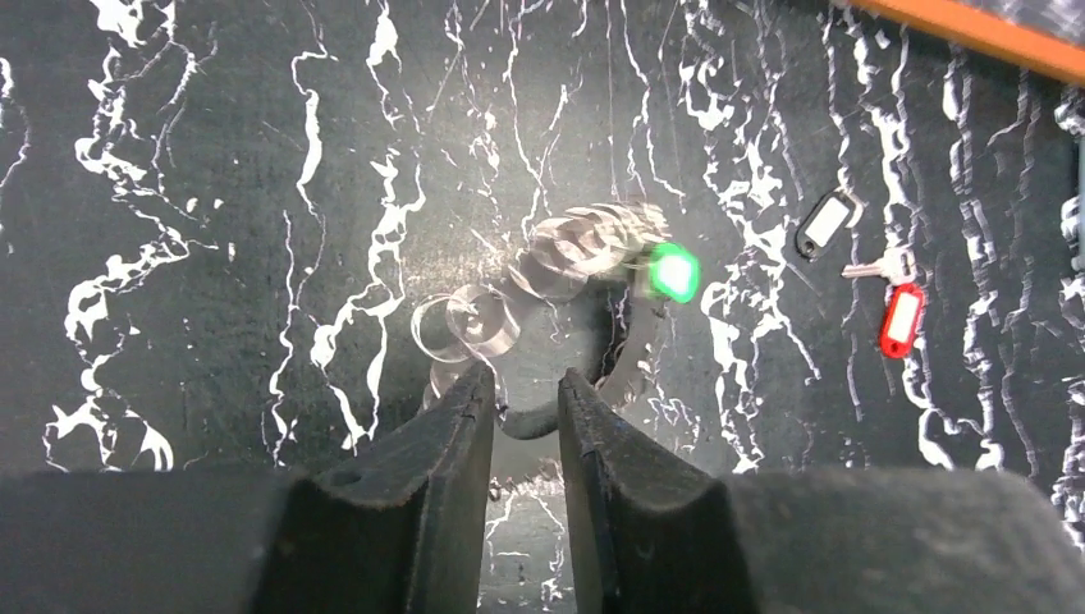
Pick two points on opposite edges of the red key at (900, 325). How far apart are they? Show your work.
Actual size ≈ 4.9 cm
Edge pixels: (891, 357), (912, 285)
Apparent size = √((912 − 891)² + (357 − 285)²) = 75 px
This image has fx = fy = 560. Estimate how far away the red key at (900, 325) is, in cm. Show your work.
Depth = focal length × actual size ÷ apparent size = 560 × 4.9 ÷ 75 = 36.6 cm
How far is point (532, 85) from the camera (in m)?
0.31
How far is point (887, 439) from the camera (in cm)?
34.3
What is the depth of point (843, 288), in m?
0.34
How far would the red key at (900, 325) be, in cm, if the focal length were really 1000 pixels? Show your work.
Depth = focal length × actual size ÷ apparent size = 1000 × 4.9 ÷ 75 = 65.3 cm
